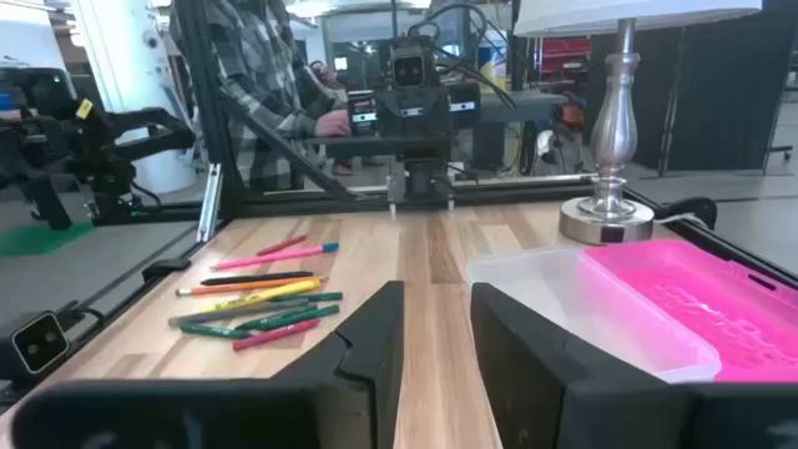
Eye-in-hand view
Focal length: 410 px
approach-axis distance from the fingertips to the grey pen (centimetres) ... 28.6
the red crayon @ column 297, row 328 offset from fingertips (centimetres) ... 11.7 left / 18.7 down / 25.5 forward
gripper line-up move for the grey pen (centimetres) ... 22.9 left / 19.5 down
